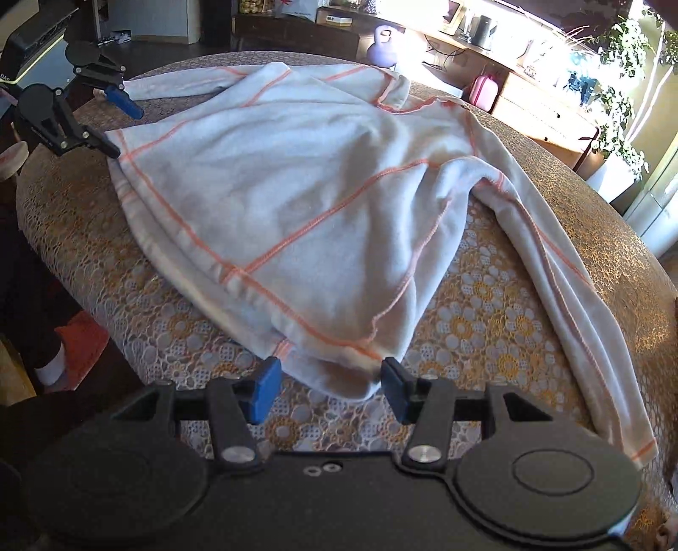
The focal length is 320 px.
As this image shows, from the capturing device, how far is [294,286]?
0.677ft

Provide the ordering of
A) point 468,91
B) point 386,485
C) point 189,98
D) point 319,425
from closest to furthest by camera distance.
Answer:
point 386,485, point 319,425, point 189,98, point 468,91

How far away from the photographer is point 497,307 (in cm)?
23.2

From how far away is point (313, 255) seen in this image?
221mm

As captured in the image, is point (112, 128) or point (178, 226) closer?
point (178, 226)

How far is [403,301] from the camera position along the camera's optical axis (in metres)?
0.207

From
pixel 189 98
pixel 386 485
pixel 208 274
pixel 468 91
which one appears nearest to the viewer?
pixel 386 485

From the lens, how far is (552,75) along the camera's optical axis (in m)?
1.060

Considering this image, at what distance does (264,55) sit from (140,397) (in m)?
0.699

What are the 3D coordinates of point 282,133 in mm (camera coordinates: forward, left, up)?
(296, 55, 164)

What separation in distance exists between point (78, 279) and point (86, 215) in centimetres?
7.7

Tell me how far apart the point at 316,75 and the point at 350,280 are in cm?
38.0

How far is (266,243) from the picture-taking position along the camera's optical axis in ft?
0.737

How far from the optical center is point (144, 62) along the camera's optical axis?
1.761 meters

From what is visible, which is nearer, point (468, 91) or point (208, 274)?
point (208, 274)

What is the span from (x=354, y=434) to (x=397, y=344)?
0.061 metres

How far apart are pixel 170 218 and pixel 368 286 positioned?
16.8 cm

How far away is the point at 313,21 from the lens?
139.6 cm

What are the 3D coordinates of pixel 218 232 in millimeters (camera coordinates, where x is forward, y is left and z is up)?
(225, 88, 45)

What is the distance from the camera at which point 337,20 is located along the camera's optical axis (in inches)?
53.59

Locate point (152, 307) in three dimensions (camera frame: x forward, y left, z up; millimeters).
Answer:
(193, 127, -11)

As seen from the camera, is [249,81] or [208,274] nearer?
[208,274]

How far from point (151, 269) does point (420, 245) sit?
0.681 ft
